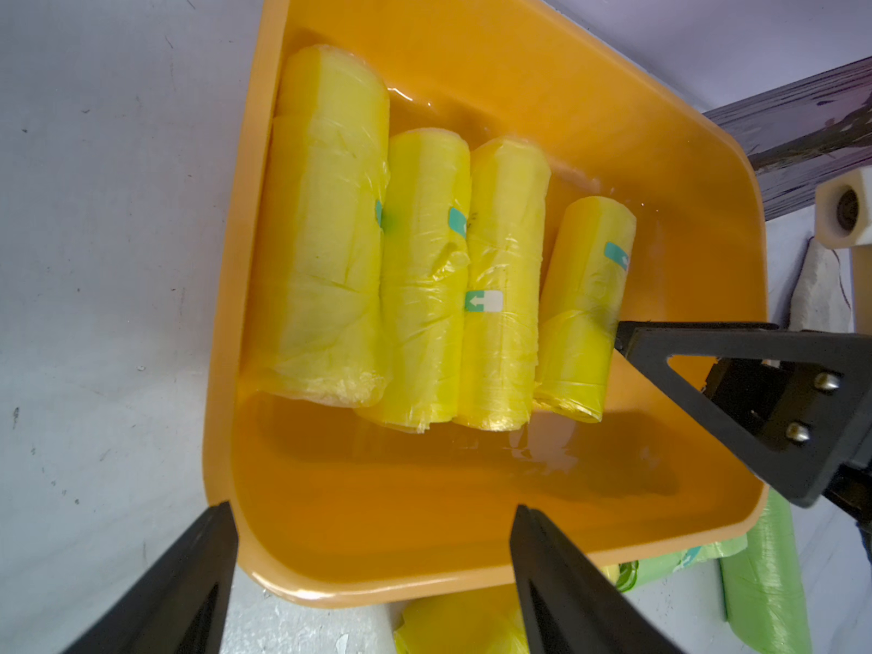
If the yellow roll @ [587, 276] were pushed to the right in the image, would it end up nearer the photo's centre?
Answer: no
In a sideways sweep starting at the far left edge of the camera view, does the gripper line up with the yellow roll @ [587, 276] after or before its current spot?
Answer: after
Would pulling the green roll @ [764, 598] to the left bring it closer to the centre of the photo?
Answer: yes
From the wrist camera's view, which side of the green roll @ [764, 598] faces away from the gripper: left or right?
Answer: right
